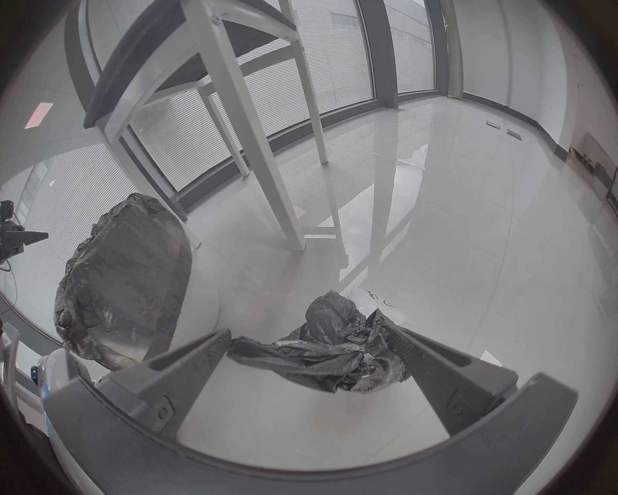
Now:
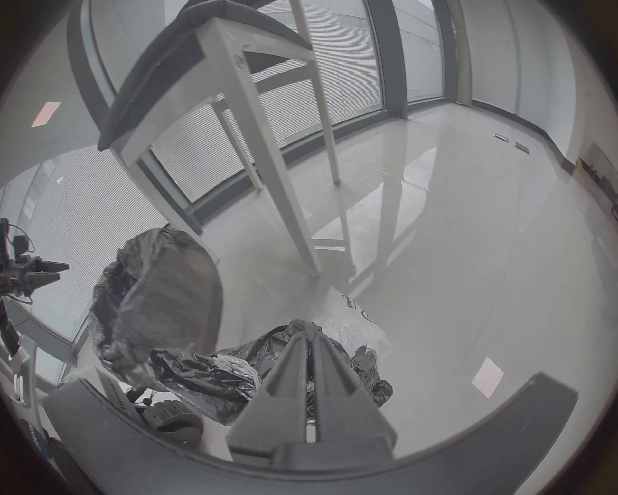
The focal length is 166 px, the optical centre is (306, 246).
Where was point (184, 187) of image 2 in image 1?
[170, 176]
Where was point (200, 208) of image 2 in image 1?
[185, 195]
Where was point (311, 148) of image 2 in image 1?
[299, 136]
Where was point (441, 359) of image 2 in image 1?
[448, 345]
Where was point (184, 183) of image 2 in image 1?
[171, 172]
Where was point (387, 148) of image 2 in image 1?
[378, 135]
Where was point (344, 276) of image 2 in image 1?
[333, 255]
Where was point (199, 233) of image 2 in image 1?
[183, 220]
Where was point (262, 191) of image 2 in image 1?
[249, 177]
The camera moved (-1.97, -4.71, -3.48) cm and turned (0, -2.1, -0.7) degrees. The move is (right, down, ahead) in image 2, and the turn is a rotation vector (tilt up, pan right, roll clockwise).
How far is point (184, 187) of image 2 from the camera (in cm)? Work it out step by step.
Match in image 1: (170, 176)
Lens distortion: too large to triangulate
Estimated depth ≈ 59.5 cm
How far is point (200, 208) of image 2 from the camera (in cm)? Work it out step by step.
Match in image 1: (185, 195)
Lens distortion: too large to triangulate
Estimated depth ≈ 61.5 cm
